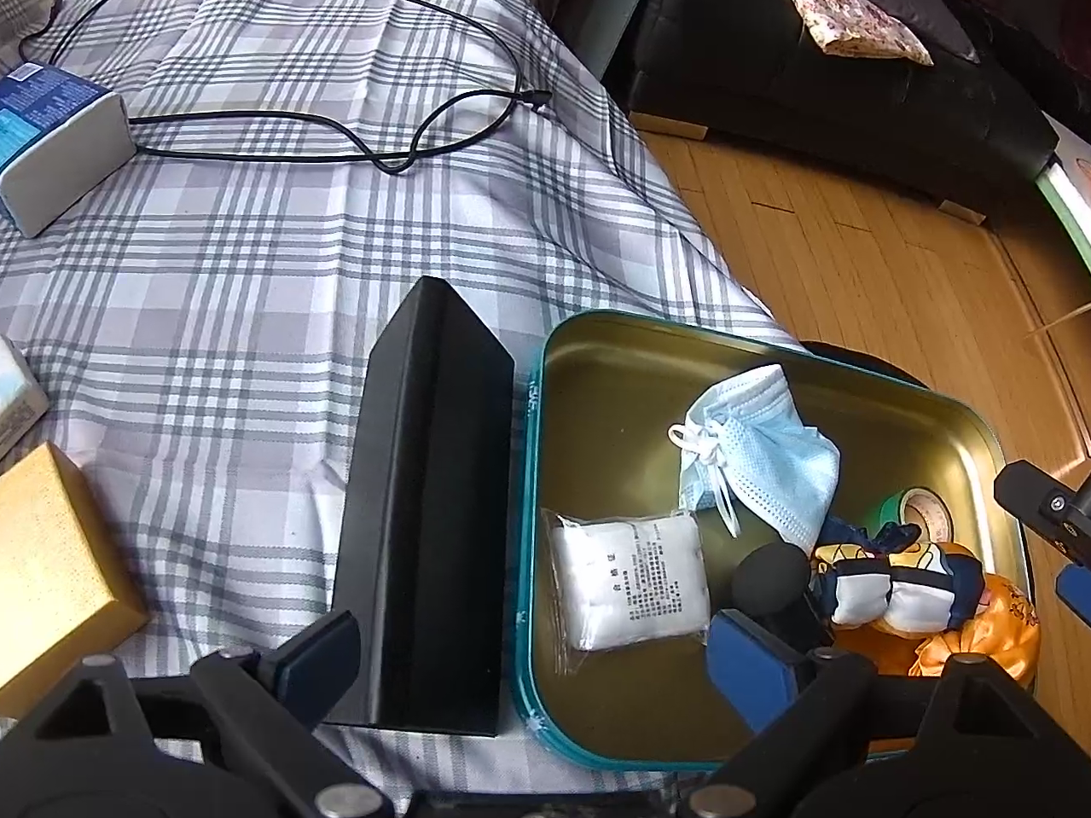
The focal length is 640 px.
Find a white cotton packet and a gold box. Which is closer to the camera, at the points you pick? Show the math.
White cotton packet: pixel (629, 579), depth ≈ 23.8 cm
Gold box: pixel (27, 577), depth ≈ 18.2 cm
Compare the depths: 18.2 < 23.8
Answer: gold box
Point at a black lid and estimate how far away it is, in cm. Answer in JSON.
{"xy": [430, 516], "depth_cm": 20.0}
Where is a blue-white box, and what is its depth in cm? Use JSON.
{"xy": [40, 136], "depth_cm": 24.7}
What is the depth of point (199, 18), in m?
0.388
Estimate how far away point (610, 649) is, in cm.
23.7
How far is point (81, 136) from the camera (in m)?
0.271
